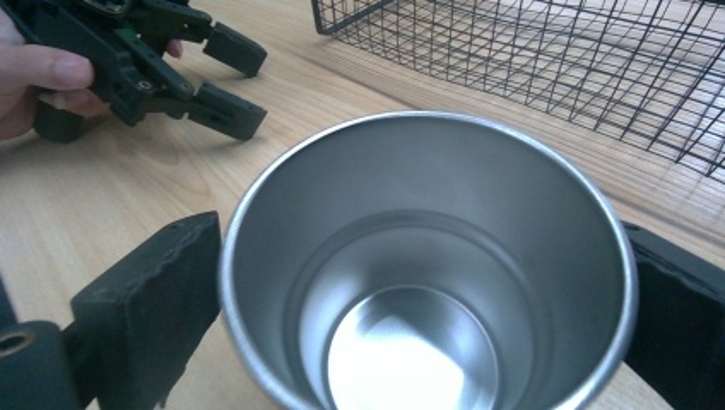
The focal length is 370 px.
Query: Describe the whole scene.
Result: A shiny metal cup is between the black jaws of a gripper, above a light wooden surface. At the upper left, a hand holds another black gripper, and a black wire basket sits at the upper right.
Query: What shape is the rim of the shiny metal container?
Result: Round
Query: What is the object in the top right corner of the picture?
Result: It is a black wire mesh basket.
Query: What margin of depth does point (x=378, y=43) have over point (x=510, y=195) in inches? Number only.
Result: 8.0
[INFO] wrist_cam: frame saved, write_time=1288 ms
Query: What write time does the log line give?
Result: 1288 ms
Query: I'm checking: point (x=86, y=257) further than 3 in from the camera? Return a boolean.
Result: true
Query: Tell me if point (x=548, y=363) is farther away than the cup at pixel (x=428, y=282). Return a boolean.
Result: false
